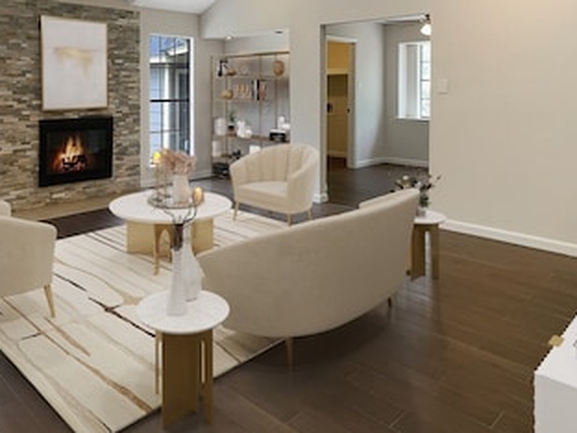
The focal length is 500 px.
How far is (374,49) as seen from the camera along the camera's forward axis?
9.21 meters

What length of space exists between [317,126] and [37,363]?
179 inches

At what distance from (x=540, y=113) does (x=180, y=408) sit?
4.10m

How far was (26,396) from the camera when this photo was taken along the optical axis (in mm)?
2374

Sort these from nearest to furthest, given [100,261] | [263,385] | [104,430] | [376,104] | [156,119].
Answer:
1. [104,430]
2. [263,385]
3. [100,261]
4. [156,119]
5. [376,104]

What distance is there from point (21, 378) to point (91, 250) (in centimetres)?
196

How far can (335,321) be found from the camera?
9.52ft

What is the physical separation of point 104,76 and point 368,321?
4.62 m

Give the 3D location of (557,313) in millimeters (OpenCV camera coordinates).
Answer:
(1641, 553, 3708)

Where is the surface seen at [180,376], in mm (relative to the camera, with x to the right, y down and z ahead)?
(-496, 679, 2289)

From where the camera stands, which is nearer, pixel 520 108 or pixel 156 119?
pixel 520 108

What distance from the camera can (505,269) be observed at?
450 centimetres

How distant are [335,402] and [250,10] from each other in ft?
18.4

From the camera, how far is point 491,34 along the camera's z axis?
4.94 metres

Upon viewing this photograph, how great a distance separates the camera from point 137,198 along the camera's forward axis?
4.26 meters

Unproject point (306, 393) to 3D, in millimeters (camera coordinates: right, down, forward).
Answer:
(47, 808, 2625)

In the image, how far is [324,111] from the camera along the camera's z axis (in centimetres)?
637

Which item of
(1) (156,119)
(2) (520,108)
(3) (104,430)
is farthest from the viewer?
(1) (156,119)

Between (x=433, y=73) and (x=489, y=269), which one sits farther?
(x=433, y=73)

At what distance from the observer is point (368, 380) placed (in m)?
2.78

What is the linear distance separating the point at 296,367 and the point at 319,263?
59 cm

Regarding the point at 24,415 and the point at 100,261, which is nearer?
the point at 24,415

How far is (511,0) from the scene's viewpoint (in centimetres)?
477
